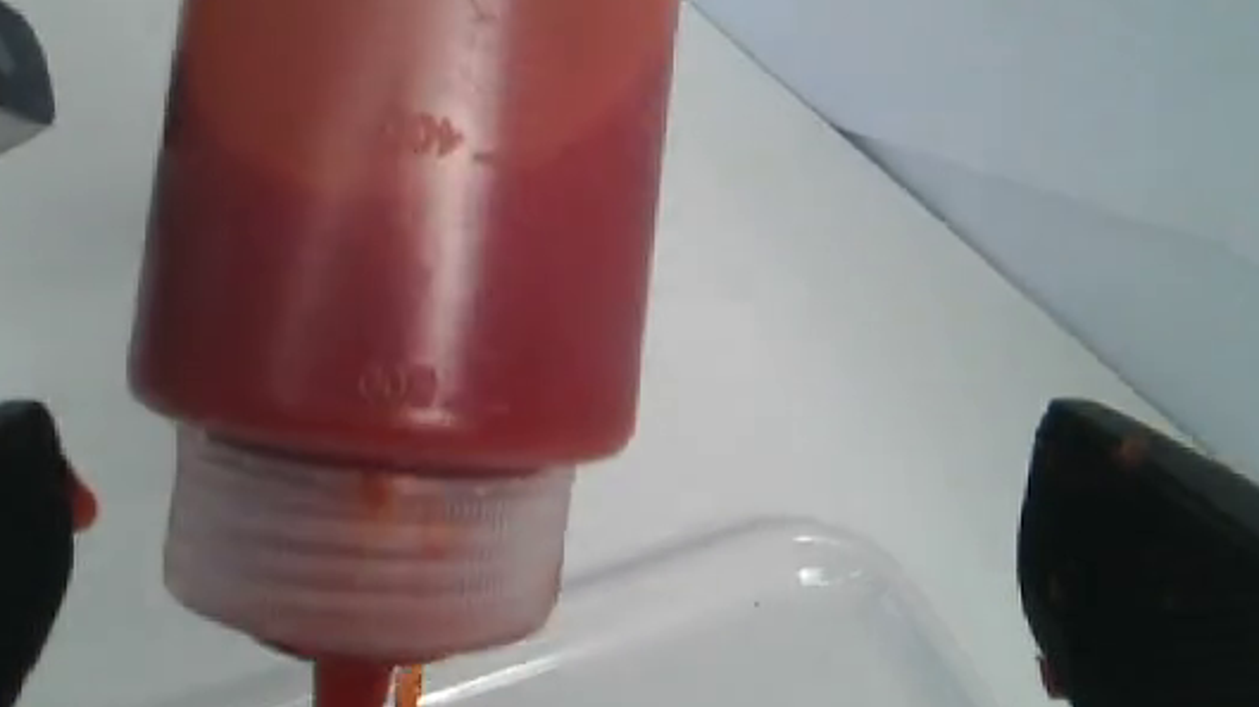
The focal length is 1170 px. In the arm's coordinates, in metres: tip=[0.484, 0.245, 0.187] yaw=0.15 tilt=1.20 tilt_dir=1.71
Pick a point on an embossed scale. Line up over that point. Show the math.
Embossed scale: at (420, 134)
Going straight down, the gripper lands at: (540, 545)
Gap right in the picture ≈ -0.014 m
Gap up in the picture ≈ 0.022 m
Picture right, in the arm's axes = (cos(yaw), sin(yaw)) = (cos(0.15), sin(0.15)) = (0.989, 0.149)
Picture up, in the arm's axes = (-sin(yaw), cos(yaw)) = (-0.149, 0.989)
Move = gap right × picture right + gap up × picture up = -0.014 × (0.989, 0.149) + 0.022 × (-0.149, 0.989) = (-0.017, 0.020) m
Goal = tip + move = (0.484, 0.245) + (-0.017, 0.020) = (0.467, 0.265) m
Distance to move = √((-0.017)² + 0.020²) = 0.026 m
Lined up to begin with (within 0.02 m)? 0.026 ≥ 0.02, so no
